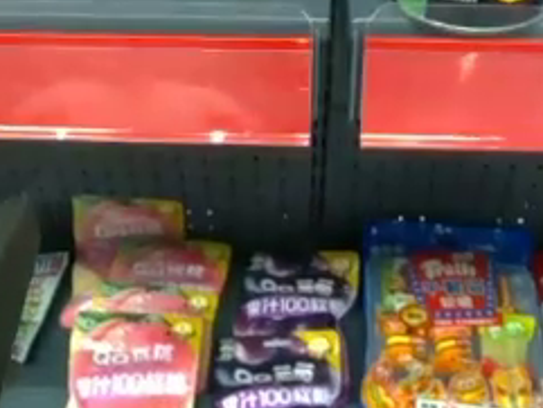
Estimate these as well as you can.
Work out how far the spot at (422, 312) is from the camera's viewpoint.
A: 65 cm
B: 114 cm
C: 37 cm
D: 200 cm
A
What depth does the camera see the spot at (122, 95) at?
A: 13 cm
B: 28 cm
B
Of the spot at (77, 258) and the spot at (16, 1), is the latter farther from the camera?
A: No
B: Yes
A
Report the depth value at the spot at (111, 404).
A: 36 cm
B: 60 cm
B
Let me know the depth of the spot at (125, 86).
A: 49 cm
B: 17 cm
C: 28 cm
C
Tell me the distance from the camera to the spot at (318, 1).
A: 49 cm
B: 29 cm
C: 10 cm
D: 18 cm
B
